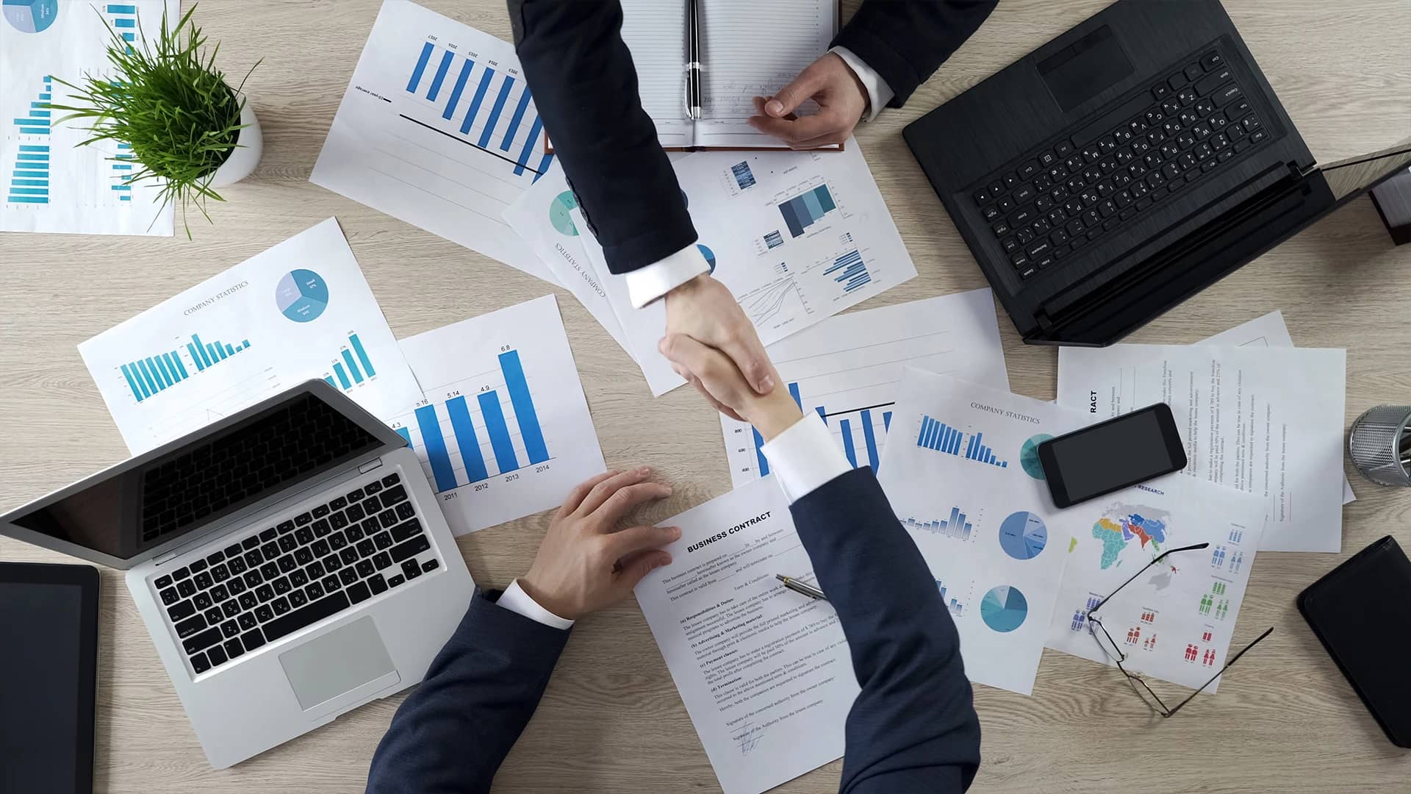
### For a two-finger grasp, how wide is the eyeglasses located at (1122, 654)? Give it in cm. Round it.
About 14 centimeters.

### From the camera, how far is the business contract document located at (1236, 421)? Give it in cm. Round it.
About 106 centimeters.

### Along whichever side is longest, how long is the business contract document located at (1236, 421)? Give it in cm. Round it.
About 32 centimeters.

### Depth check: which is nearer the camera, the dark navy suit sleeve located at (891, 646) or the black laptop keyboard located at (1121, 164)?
The dark navy suit sleeve.

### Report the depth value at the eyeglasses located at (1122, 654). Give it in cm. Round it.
About 104 centimeters.

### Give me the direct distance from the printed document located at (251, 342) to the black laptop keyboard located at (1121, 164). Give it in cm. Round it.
About 91 centimeters.

